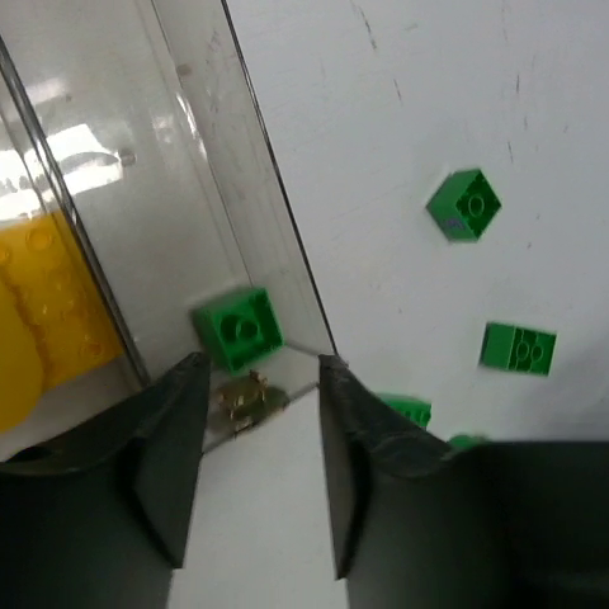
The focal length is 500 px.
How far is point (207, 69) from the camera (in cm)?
20.5
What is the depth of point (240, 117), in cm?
19.8
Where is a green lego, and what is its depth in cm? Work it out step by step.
Pixel: (239, 327)
Edge pixels: (203, 346), (273, 311)
Size in pixels = sqrt((273 - 203)**2 + (346 - 311)**2) = 78 px
Actual size ~ 3.8 cm
Depth = focal length * actual size / size in pixels = 500 * 3.8 / 78 = 24.4 cm
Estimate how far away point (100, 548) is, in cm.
6.3
